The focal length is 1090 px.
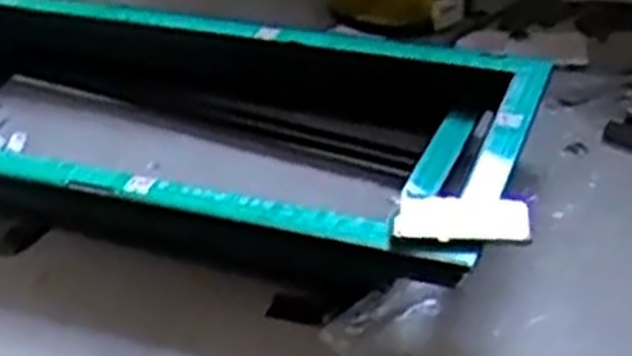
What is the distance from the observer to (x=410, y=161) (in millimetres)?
1647

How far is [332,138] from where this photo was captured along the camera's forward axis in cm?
166.7

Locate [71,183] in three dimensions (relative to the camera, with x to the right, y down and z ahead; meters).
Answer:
(-0.317, 0.007, 1.407)

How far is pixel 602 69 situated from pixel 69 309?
0.924 m

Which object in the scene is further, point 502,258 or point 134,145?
point 134,145

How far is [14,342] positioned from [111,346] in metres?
0.126

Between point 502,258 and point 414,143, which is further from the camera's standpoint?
point 414,143

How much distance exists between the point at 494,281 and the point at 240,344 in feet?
1.114

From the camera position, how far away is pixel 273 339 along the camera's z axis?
134.8 cm

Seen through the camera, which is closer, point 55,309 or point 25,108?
point 55,309

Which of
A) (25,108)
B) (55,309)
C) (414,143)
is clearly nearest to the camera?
(55,309)

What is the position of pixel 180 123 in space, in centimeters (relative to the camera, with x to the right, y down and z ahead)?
(-22.2, -8.9, 177.0)

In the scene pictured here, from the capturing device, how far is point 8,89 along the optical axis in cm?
186.8

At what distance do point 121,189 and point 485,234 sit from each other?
0.460 meters

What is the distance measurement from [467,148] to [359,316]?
39.7 centimetres

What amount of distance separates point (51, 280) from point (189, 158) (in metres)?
0.337

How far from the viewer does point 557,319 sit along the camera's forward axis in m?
1.334

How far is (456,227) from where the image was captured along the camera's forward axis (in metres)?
1.303

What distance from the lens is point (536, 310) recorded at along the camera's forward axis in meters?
1.351

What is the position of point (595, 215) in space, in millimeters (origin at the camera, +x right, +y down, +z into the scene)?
(380, 51, 1476)

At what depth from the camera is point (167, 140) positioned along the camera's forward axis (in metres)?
1.726

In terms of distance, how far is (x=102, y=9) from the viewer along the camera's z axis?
181.9 cm

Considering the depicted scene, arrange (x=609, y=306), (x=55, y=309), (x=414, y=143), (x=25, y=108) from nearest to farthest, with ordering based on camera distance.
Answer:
1. (x=609, y=306)
2. (x=55, y=309)
3. (x=414, y=143)
4. (x=25, y=108)
